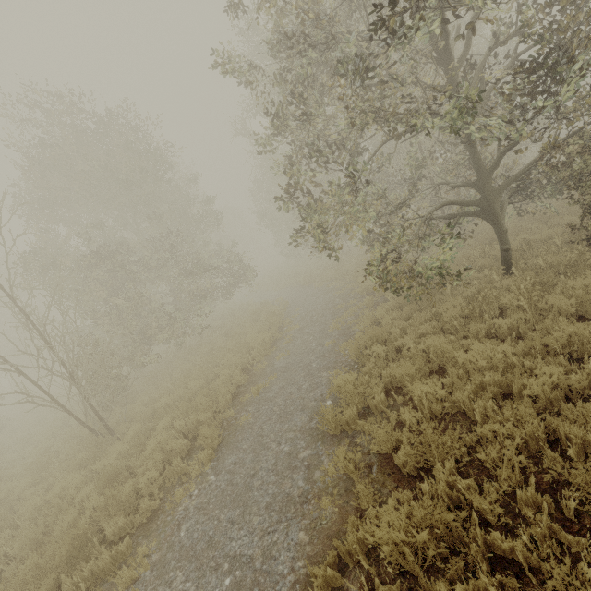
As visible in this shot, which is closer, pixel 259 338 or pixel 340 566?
pixel 340 566

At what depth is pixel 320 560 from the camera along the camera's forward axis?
3.79 meters

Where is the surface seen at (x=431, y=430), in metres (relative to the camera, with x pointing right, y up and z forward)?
(1.86, -1.85, 4.04)

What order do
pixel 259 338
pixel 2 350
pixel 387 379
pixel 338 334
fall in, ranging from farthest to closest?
pixel 2 350
pixel 259 338
pixel 338 334
pixel 387 379

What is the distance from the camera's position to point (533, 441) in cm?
378

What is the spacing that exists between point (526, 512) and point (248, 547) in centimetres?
367

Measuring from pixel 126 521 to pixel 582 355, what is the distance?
883 cm

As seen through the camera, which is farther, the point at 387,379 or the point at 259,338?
the point at 259,338

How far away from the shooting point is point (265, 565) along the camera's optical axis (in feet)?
13.2

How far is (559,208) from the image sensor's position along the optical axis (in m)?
11.1

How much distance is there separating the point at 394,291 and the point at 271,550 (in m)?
5.44

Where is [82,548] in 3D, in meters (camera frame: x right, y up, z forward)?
(-3.92, -4.66, 5.44)

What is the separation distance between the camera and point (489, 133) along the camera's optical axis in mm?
9562

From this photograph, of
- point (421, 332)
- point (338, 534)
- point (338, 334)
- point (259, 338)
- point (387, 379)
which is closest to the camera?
point (338, 534)

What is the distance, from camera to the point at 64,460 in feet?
32.7

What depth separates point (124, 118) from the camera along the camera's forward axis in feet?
47.3

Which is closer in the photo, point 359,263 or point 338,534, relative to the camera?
point 338,534

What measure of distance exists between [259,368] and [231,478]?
4.79 metres

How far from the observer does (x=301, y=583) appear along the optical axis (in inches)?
143

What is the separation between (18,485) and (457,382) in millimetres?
11961

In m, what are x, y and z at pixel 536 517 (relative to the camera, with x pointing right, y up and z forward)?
(2.49, -2.29, 3.04)

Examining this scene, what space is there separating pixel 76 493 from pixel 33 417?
47.6 ft

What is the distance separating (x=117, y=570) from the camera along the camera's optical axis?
495 cm
